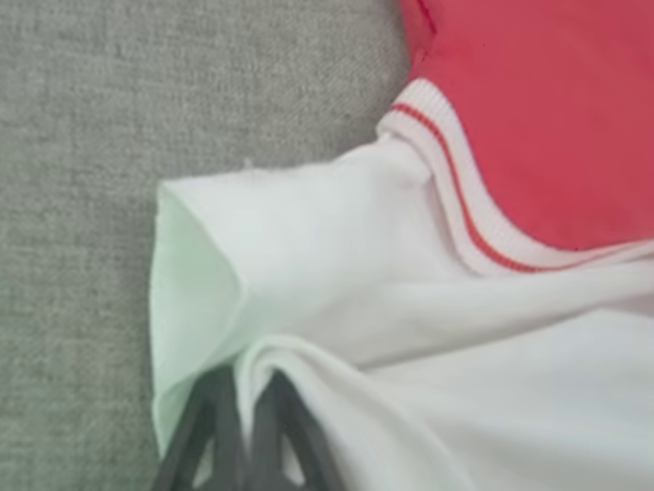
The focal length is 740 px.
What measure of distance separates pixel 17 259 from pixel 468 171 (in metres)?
0.079

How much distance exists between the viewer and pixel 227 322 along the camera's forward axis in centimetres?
9.8

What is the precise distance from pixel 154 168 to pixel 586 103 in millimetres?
95

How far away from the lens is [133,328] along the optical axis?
105 mm

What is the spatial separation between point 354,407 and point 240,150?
4.9 centimetres

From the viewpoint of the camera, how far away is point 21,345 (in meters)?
0.098

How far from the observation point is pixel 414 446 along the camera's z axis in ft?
0.340

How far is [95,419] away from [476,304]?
0.203 feet

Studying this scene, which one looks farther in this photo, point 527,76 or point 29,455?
point 527,76

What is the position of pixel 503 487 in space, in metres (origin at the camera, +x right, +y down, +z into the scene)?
(0.026, 0.036, 0.112)

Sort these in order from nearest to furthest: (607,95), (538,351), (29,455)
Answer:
(29,455) < (538,351) < (607,95)

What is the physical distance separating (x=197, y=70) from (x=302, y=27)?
2.6 cm

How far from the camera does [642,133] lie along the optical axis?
0.168m

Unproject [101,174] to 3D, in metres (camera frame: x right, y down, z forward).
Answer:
(-0.035, -0.011, 0.113)

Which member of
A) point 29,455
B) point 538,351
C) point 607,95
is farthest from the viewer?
point 607,95

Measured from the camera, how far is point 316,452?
0.082m

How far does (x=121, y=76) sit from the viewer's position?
123 mm

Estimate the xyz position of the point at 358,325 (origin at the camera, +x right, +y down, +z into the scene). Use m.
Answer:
(0.004, 0.012, 0.111)

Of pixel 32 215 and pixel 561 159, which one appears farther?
pixel 561 159

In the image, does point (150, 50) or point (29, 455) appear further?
point (150, 50)

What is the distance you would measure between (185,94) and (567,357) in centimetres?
7.8

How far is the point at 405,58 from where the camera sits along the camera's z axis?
0.504ft

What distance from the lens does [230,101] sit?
0.130 meters
